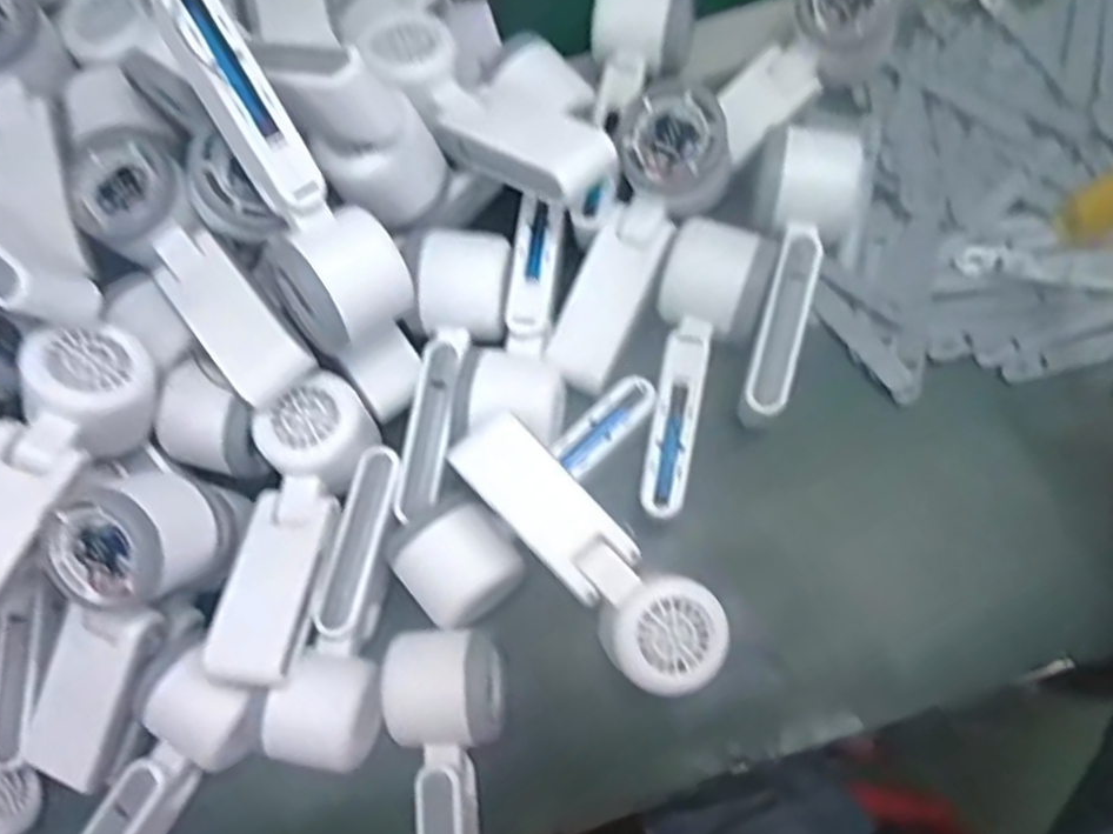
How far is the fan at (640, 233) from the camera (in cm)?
46.6
